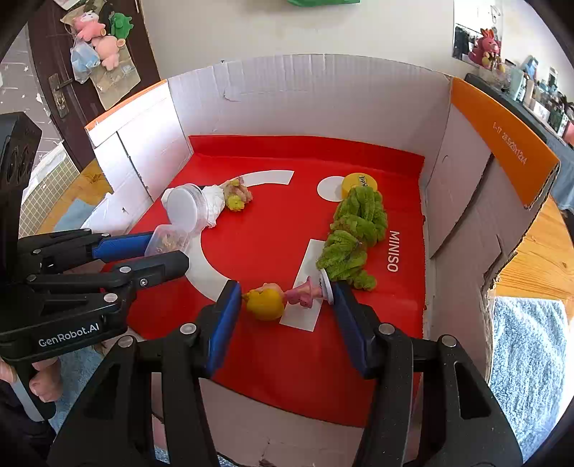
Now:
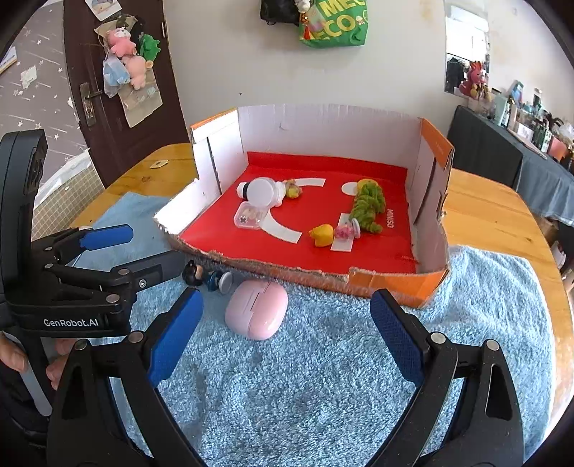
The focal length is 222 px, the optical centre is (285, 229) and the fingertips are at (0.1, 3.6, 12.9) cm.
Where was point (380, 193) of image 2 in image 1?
[380, 205]
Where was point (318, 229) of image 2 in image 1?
[256, 295]
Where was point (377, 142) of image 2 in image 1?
[377, 114]
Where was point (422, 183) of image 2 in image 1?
[452, 191]
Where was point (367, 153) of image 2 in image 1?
[361, 131]
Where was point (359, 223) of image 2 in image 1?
[332, 280]
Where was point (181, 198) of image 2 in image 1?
[91, 225]
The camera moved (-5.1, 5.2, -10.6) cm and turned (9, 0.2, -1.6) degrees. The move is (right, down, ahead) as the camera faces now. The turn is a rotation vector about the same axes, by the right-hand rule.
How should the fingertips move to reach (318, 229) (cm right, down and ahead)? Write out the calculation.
Same point in image 1: (256, 295)
Lens distortion: small
Corrected for the turn = (256, 295) rotated by (-9, -0.2, 1.6) degrees = (251, 334)
Disparity in y = 334 - 229 = 105 px
Pixels from centre = 334 - 229 = 105 px
Depth = (focal length * move down - pixels from centre * move ahead) / disparity = (222 * 5.2 - 105 * (-10.6)) / 105 = (1154.4 - (-1113)) / 105 = 2267.4 / 105 = 21.6 cm
Right of the camera = (x - centre x) * depth / focal length = (318 - 285) * 21.6 / 222 = 3.2 cm
Down from the camera = (y - centre y) * depth / focal length = (229 - 229) * 21.6 / 222 = 0.0 cm
From the fingertips = (right, down, depth) - fingertips = (3.2, 0.0, 21.6) - (0.1, 3.6, 12.9) = (3.1, -3.6, 8.7) cm
Between the fingers? no
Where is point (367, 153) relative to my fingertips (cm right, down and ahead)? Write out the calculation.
Same point in image 1: (361, 131)
Lens distortion: noticeable, but triangulation still works here
Corrected for the turn = (361, 131) rotated by (-9, -0.2, 1.6) degrees = (358, 172)
Disparity in y = 172 - 153 = 19 px
Pixels from centre = 172 - 229 = -57 px
Depth = (focal length * move down - pixels from centre * move ahead) / disparity = (222 * 5.2 - (-57) * (-10.6)) / 19 = (1154.4 - 604.2) / 19 = 550.2 / 19 = 29.0 cm
Right of the camera ~ 11.8 cm
Down from the camera ~ -10.8 cm
From the fingertips = (right, down, depth) - fingertips = (11.8, -10.8, 29.0) - (0.1, 3.6, 12.9) = (11.7, -14.4, 16.1) cm
Between the fingers? no
